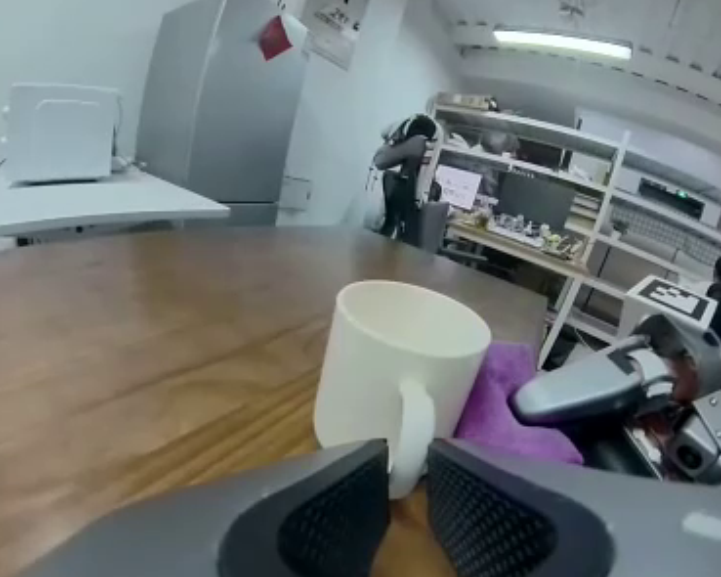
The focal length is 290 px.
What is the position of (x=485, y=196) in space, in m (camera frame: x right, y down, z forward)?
(1.326, -1.008, 2.913)

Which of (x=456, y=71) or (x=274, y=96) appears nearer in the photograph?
(x=274, y=96)

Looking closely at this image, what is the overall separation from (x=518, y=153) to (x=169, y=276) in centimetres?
438.8

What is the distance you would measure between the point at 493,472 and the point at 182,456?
0.173 metres

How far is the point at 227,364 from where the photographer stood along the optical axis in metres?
0.240

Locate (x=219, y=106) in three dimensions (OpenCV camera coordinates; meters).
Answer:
(-0.596, -0.742, 1.077)

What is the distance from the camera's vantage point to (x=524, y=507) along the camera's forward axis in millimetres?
61

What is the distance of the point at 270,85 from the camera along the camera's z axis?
123.2cm

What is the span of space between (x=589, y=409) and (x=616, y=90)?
477.5cm

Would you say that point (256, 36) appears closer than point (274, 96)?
Yes

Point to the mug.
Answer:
[397,358]

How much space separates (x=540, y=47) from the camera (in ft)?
9.309

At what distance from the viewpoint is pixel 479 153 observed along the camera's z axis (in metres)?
3.072

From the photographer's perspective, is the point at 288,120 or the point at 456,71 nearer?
the point at 288,120

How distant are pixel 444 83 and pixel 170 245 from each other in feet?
13.712

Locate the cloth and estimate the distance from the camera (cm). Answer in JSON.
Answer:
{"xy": [499, 396], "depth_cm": 15.3}

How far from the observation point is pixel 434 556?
122 mm

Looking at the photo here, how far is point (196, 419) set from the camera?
181mm

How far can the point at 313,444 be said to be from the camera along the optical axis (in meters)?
0.184
